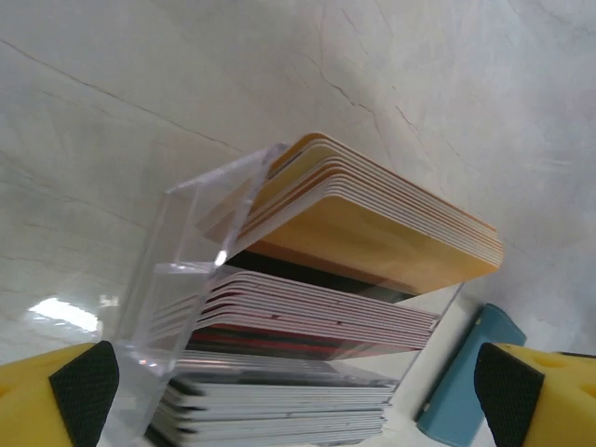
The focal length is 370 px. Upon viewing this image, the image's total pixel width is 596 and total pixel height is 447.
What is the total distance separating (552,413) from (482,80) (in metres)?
0.200

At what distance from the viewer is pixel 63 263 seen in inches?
4.83

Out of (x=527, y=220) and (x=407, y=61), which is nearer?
(x=407, y=61)

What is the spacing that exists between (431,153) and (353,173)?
0.138 metres

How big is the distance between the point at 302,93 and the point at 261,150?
1.19 inches

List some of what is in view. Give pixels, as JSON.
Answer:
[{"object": "credit cards", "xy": [372, 234]}, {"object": "clear rack", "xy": [187, 270]}]

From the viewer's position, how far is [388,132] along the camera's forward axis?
0.185 meters

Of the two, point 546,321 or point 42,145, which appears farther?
point 546,321

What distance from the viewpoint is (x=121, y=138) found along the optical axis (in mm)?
123

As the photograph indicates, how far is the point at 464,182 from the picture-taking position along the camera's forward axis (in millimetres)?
227

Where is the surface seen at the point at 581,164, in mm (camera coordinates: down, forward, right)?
(-51, 307, 245)

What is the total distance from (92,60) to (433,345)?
0.254 metres

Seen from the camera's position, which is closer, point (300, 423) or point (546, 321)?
point (300, 423)

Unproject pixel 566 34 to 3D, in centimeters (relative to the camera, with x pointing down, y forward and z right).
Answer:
(-13.0, 24.8, 18.7)

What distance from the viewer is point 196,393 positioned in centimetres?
9.9

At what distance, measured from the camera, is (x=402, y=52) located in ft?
0.581

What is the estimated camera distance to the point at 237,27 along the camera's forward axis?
5.27 inches

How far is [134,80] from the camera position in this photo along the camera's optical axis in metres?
0.121
